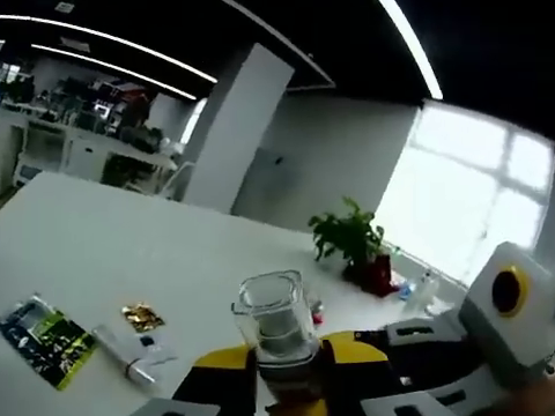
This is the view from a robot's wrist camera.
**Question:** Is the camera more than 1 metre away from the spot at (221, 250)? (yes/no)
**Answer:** No.

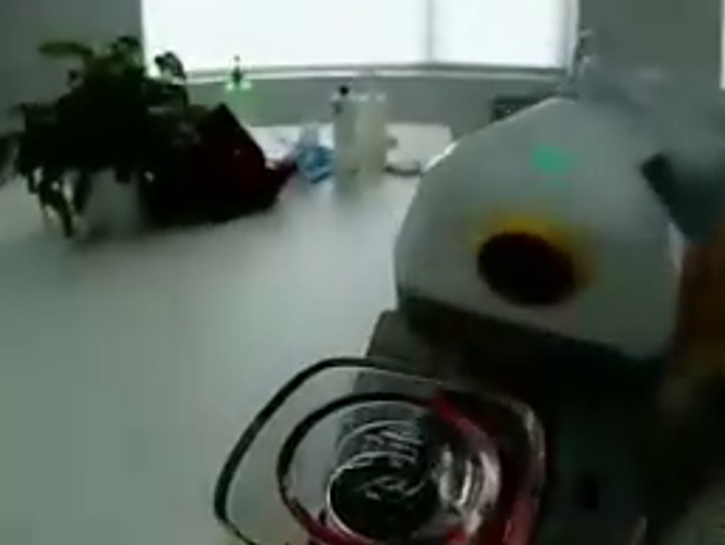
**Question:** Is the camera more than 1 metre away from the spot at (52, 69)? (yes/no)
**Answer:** Yes.

